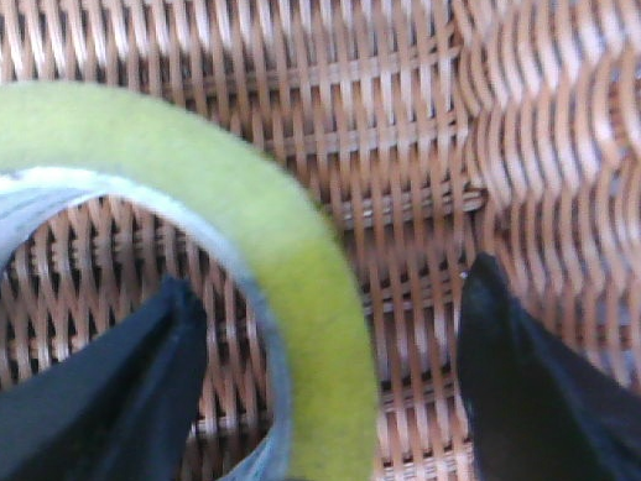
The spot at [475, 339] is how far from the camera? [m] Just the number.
0.111
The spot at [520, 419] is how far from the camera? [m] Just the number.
0.092
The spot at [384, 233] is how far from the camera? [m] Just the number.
0.158
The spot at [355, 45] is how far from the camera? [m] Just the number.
0.156
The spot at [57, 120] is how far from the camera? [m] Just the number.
0.106
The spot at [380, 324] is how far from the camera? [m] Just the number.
0.159
